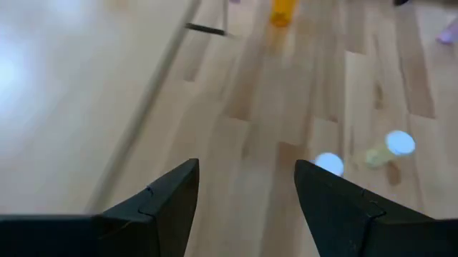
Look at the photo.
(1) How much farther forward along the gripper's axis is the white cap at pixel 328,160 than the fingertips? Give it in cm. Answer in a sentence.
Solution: Counting only the direction the gripper points, the white cap at pixel 328,160 is ahead of the jaw tips by 11.3 centimeters.
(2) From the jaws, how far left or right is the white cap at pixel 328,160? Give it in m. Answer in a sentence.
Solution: Lining my fingers up with the white cap at pixel 328,160 takes a sideways move of 0.088 meters to the right.
